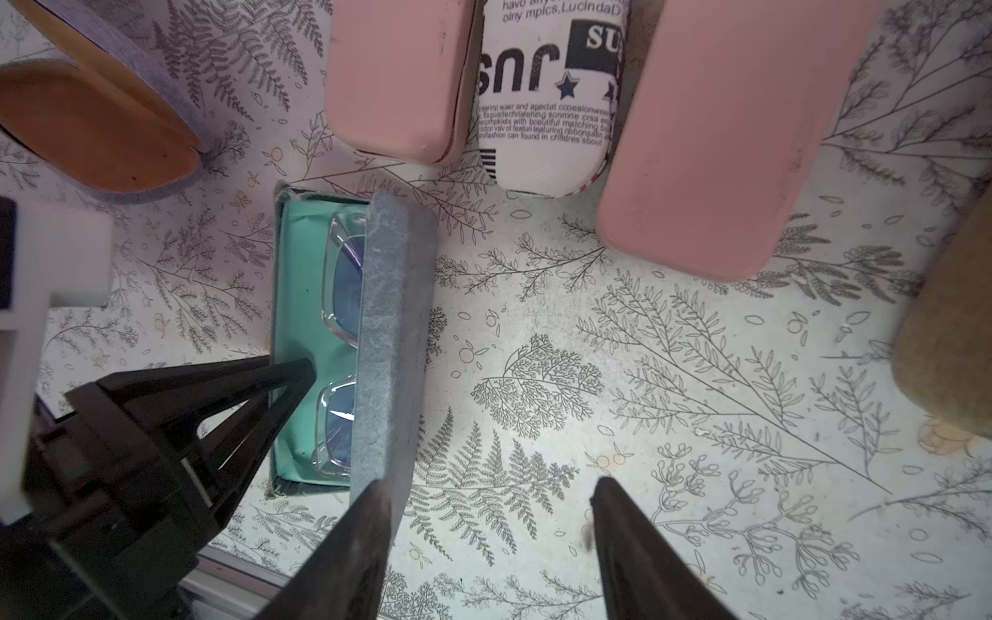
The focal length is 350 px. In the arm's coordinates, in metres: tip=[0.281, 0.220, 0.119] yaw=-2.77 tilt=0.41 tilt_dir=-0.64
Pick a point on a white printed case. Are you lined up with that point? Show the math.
White printed case: at (548, 102)
Spot straight below the gripper: (535, 376)
Gap right in the image: about 0.006 m
Gap up in the image: about 0.125 m
Image right, in the arm's axes = (cos(yaw), sin(yaw)) = (cos(-2.77), sin(-2.77)) = (-0.932, -0.363)
Image up, in the arm's axes = (-sin(yaw), cos(yaw)) = (0.363, -0.932)
Move = gap right * image right + gap up * image up = 0.006 * (-0.932, -0.363) + 0.125 * (0.363, -0.932) = (0.040, -0.119) m
Goal = tip + move = (0.281, 0.220) + (0.040, -0.119) = (0.321, 0.101) m
Distance to move = sqrt(0.040^2 + (-0.119)^2) = 0.126 m
Lined up (within 0.02 m)? 0.126 >= 0.02, so no
